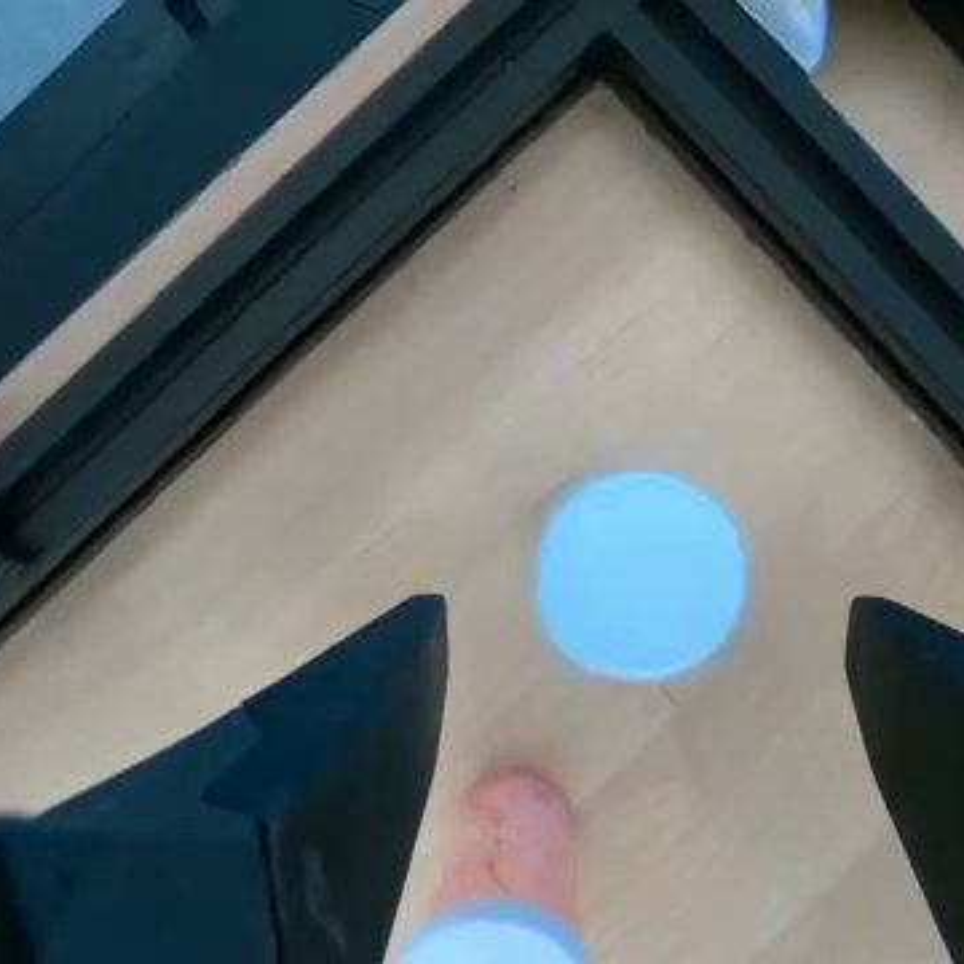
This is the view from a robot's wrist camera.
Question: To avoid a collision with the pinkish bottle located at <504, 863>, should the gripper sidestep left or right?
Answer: Right.

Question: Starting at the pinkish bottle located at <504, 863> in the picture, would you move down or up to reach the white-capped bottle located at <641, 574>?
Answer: Up.

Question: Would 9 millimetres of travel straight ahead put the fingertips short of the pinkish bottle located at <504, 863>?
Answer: Yes.

